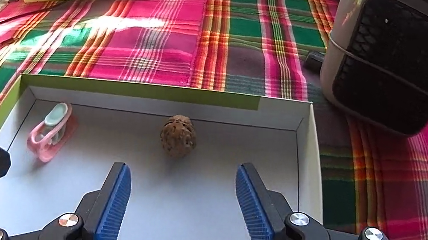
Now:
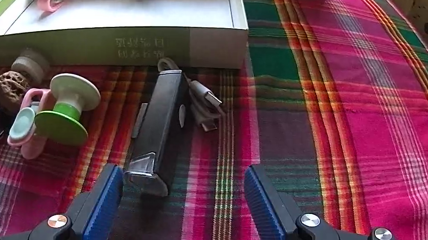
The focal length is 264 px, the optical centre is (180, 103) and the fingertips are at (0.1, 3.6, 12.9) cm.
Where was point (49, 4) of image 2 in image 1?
[42, 152]
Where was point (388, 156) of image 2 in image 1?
out of view
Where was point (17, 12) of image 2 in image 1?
[5, 141]
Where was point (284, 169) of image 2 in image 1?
out of view
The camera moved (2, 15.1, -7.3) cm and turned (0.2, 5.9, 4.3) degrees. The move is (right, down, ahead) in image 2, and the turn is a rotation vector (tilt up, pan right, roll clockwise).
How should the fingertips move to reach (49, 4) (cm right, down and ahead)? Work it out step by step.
Match in image 1: (42, 152)
Lens distortion: too large to triangulate
Depth ≈ 23.7 cm
Right of the camera ≈ -13.8 cm
Down from the camera ≈ -10.3 cm
Offset = (right, down, depth) − fingertips = (-13.8, -10.3, 23.7) − (0.1, 3.6, 12.9) = (-13.9, -13.9, 10.8) cm
Between the fingers? no
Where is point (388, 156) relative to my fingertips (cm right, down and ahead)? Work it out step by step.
Match in image 1: out of view, so can't triangulate
Depth ≈ 13.3 cm
Right of the camera ≈ 13.8 cm
Down from the camera ≈ 3.5 cm
Offset = (right, down, depth) − fingertips = (13.8, 3.5, 13.3) − (0.1, 3.6, 12.9) = (13.7, -0.1, 0.4) cm
Between the fingers? no
